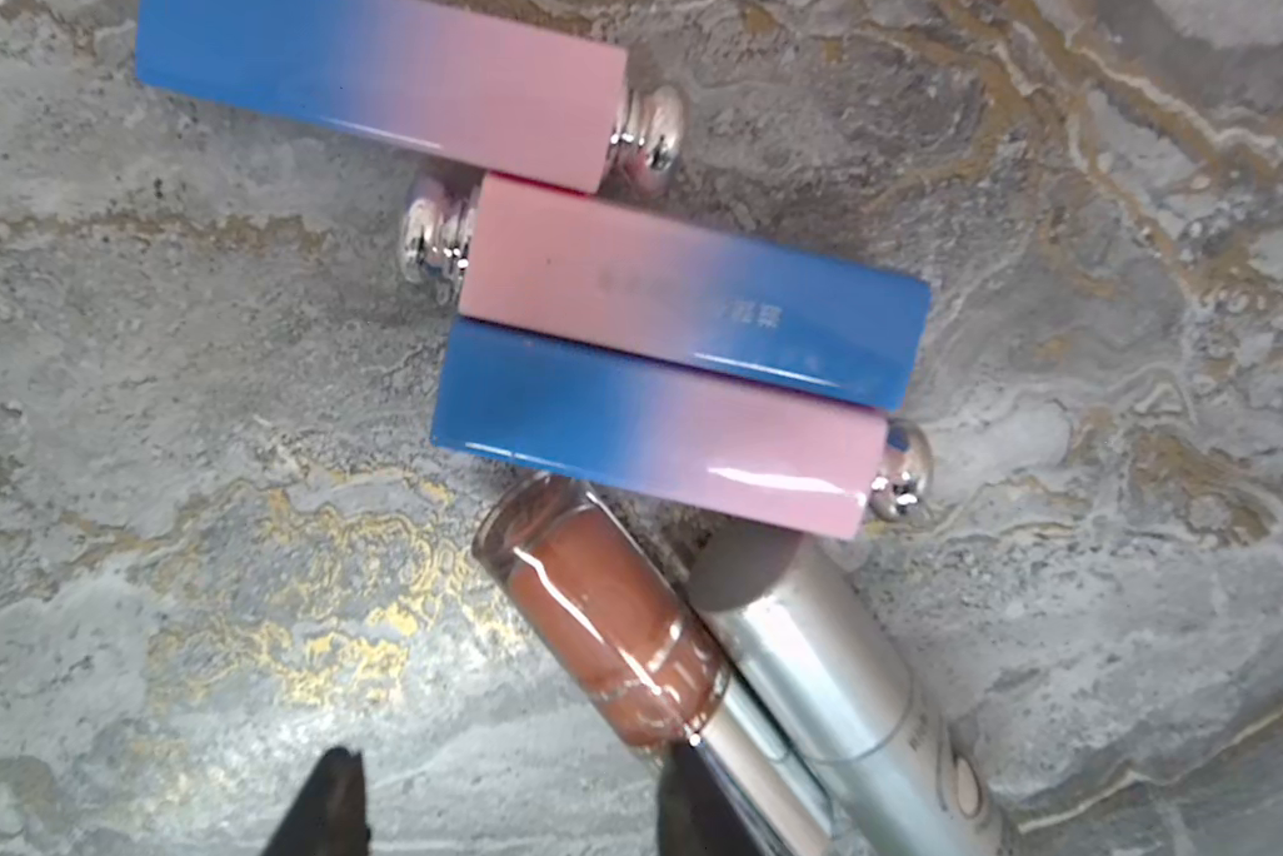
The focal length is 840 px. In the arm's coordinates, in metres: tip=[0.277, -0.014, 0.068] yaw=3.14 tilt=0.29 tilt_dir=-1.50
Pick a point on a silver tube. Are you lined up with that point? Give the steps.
Silver tube: at (778, 600)
Going straight down, the gripper lands at: (529, 598)
Gap right in the image ≈ 0.039 m
Gap up in the image ≈ 0.002 m
Image right, in the arm's axes = (cos(yaw), sin(yaw)) = (cos(3.14), sin(3.14)) = (-1.000, 0.002)
Image up, in the arm's axes = (-sin(yaw), cos(yaw)) = (-0.002, -1.000)
Move = gap right × image right + gap up × image up = 0.039 × (-1.000, 0.002) + 0.002 × (-0.002, -1.000) = (-0.039, -0.002) m
Target = tip + move = (0.277, -0.014) + (-0.039, -0.002) = (0.238, -0.016) m
Distance to move = √((-0.039)² + (-0.002)²) = 0.039 m
Lined up (within 0.02 m)? 0.039 ≥ 0.02, so no
